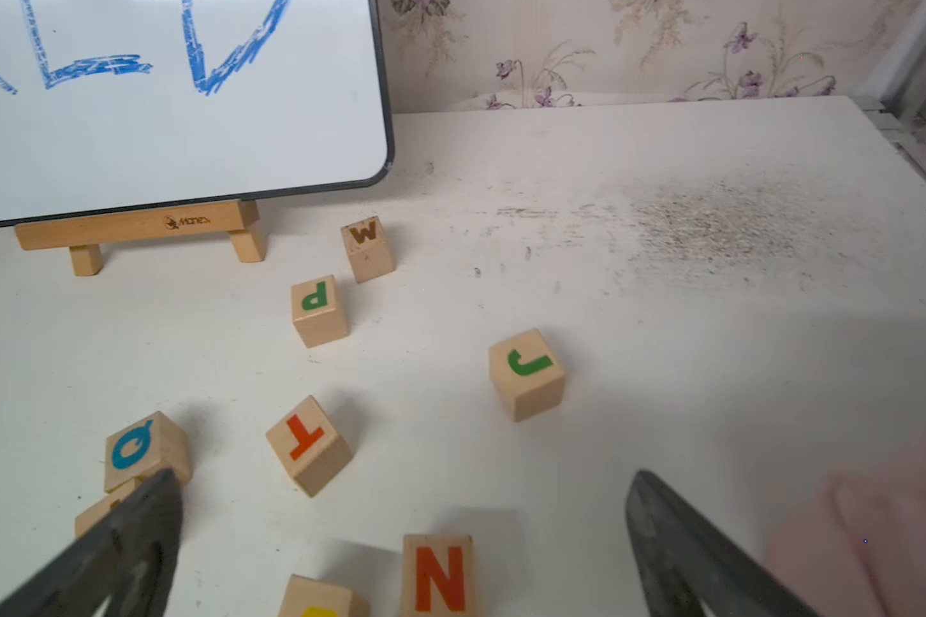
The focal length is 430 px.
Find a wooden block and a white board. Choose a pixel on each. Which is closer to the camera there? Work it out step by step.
Wooden block: pixel (311, 448), depth ≈ 21.1 cm
White board: pixel (107, 41), depth ≈ 30.0 cm
Comparison: 21.1 < 30.0
Answer: wooden block
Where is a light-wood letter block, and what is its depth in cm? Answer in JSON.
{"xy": [150, 445], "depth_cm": 22.6}
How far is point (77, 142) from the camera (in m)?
0.330
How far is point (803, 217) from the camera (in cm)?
29.3
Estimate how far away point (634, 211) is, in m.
0.321
